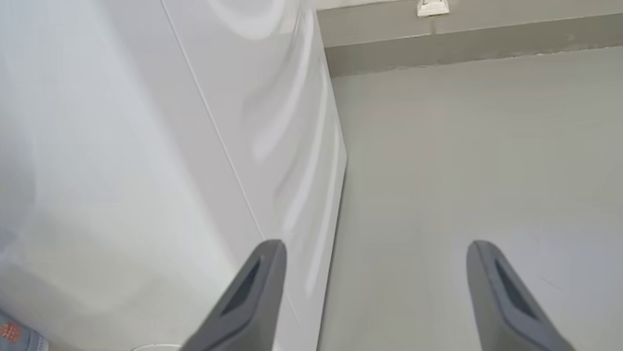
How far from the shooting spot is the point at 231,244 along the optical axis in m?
0.341

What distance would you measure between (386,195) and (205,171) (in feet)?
1.376

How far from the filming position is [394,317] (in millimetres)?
522

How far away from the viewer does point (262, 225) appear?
38.8cm

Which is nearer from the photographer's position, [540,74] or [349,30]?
[540,74]

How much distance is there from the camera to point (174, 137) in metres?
0.280

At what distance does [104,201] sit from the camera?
0.318 m

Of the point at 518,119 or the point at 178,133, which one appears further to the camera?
the point at 518,119

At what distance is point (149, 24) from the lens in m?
0.258

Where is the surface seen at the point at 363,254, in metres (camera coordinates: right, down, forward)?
(0.070, 0.107, 0.610)

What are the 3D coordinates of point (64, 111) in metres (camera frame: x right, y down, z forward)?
(-0.139, -0.036, 0.272)

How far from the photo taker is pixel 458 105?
0.821m

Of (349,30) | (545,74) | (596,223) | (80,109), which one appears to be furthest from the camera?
(349,30)

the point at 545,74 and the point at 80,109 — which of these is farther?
the point at 545,74

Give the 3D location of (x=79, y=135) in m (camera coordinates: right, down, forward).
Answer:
(-0.136, -0.023, 0.283)

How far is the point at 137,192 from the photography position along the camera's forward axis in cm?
30.7

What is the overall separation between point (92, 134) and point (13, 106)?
5.3cm

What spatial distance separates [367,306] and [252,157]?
0.267m

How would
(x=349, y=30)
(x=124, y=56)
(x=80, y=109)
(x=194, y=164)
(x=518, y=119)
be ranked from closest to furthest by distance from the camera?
(x=124, y=56)
(x=80, y=109)
(x=194, y=164)
(x=518, y=119)
(x=349, y=30)

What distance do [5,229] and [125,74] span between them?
0.654ft

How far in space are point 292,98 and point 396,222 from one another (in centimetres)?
25.5

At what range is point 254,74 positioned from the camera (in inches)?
15.26

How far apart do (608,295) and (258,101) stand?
0.421m
